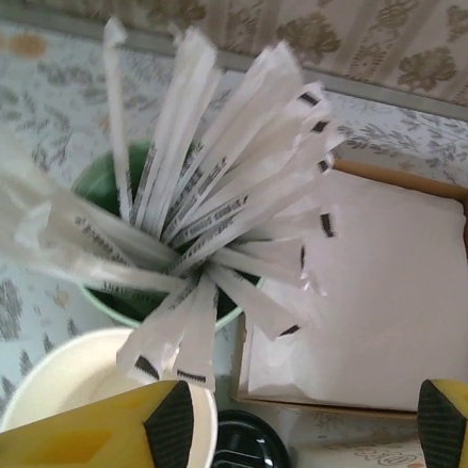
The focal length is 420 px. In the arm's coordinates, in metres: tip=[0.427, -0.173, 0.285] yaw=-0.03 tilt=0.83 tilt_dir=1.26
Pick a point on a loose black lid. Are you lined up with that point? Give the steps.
Loose black lid: pixel (246, 460)
Going straight down, the gripper lands at: (209, 393)
Gap right in the picture: about 0.029 m
Gap up in the picture: about -0.048 m
Picture right, in the arm's axes = (cos(yaw), sin(yaw)) = (cos(-0.03), sin(-0.03)) = (1.000, -0.030)
Picture up, in the arm's axes = (-sin(yaw), cos(yaw)) = (0.030, 1.000)
Move = gap right * picture right + gap up * picture up = 0.029 * (1.000, -0.030) + (-0.048) * (0.030, 1.000) = (0.028, -0.049) m
New position = tip + move = (0.427, -0.173) + (0.028, -0.049) = (0.455, -0.222) m
Distance to move = sqrt(0.028^2 + (-0.049)^2) = 0.056 m
Lined up (within 0.02 m)? 0.056 >= 0.02, so no
